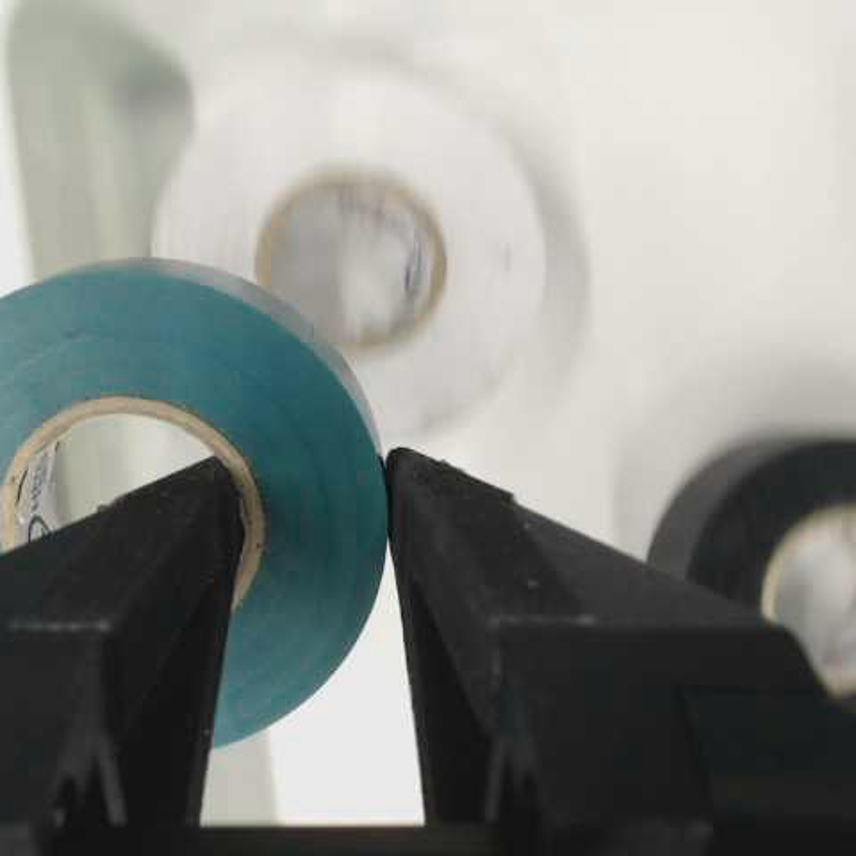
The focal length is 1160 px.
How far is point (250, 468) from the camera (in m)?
0.14
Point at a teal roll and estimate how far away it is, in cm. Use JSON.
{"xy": [188, 337], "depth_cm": 13.4}
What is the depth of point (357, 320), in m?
0.22
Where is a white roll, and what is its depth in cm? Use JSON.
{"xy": [346, 191], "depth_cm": 22.4}
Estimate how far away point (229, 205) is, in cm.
21.8
